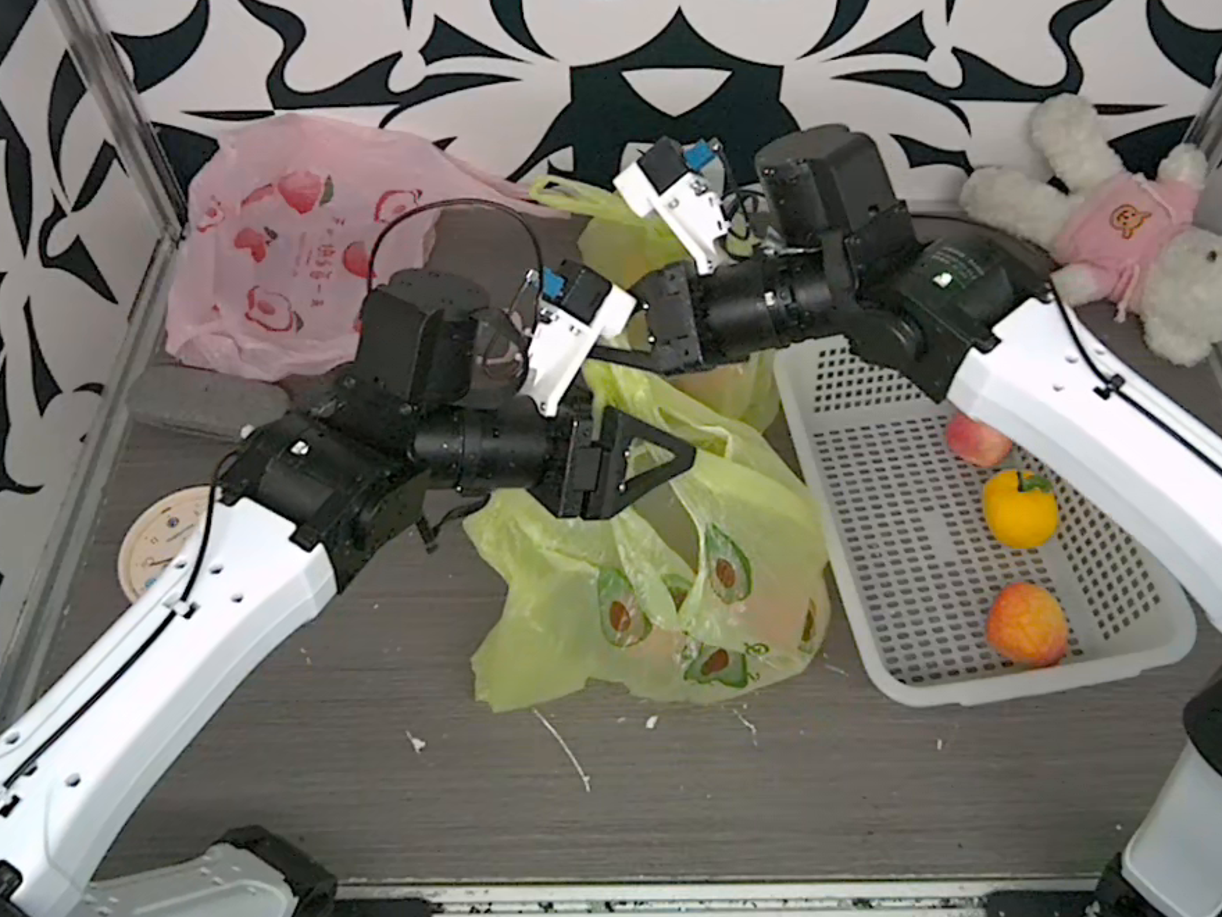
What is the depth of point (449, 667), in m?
0.88
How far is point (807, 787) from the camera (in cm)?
83.9
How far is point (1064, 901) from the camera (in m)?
0.77
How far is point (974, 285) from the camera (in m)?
0.55
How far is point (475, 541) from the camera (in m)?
0.75
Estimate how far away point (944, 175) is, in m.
1.24
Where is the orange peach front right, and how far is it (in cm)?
(1026, 625), 84.9 cm
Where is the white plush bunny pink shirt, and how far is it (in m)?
(1136, 242), 1.096 m
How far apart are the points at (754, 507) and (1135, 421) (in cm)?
29.2
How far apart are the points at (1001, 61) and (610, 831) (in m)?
0.86
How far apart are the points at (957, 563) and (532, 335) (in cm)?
51.7
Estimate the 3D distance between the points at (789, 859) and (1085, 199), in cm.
73.6
